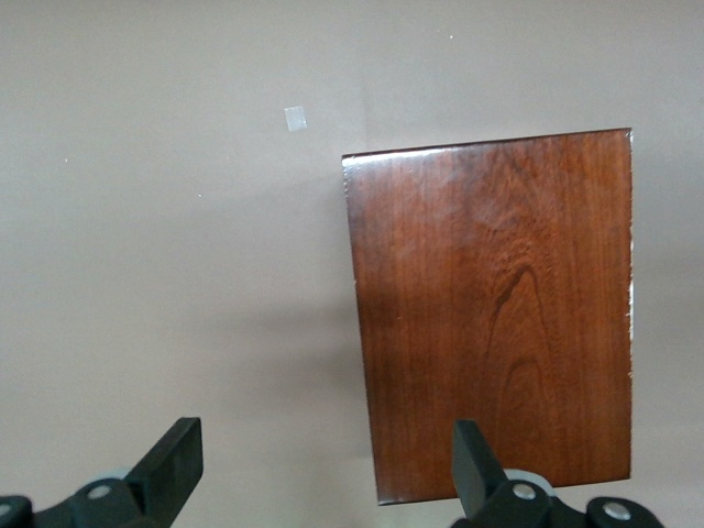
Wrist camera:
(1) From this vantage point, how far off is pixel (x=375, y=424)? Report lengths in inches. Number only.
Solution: 16.1
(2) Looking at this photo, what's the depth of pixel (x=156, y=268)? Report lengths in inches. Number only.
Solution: 23.4
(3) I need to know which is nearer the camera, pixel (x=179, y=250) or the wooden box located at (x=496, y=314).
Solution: wooden box located at (x=496, y=314)
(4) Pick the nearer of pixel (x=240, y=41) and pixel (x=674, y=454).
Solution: pixel (x=240, y=41)
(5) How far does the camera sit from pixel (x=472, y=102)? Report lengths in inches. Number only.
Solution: 22.2
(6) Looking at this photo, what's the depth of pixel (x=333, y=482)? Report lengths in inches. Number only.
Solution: 25.5
